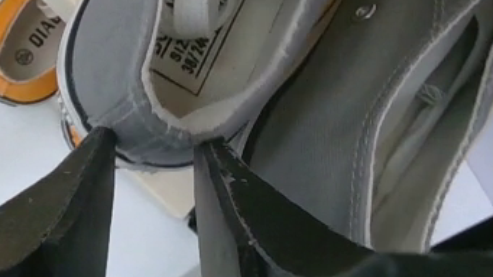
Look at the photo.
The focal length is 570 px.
Q: Which direction word would guide someone correctly about where the grey shoe at pixel (201, 13) is relative to the orange shoe at pixel (15, 48), right or left?
A: right
Q: If a cover slid in from the right edge of the image, would the grey shoe at pixel (201, 13) be hidden after or before the orange shoe at pixel (15, 48)?
A: before
Q: Flicking between left and right images of a stereo camera here, which would appear to jump more: the grey shoe at pixel (201, 13) or the orange shoe at pixel (15, 48)?
A: the grey shoe
